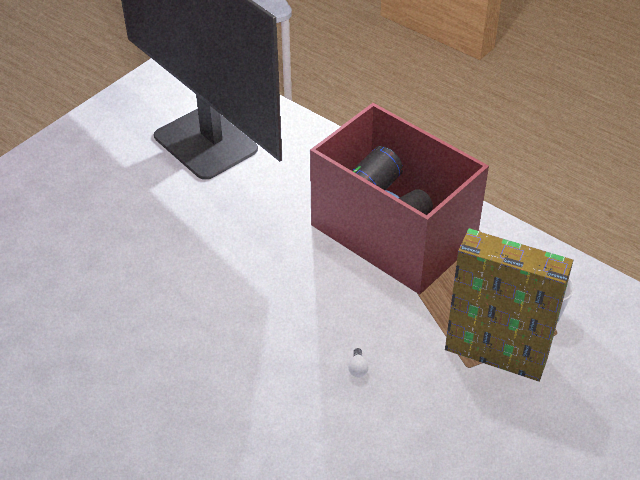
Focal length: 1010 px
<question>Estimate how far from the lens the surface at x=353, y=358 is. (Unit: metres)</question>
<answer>1.91</answer>
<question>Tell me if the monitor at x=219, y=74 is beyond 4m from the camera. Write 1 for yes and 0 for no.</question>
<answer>0</answer>
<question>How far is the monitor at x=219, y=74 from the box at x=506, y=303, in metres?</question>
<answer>0.80</answer>
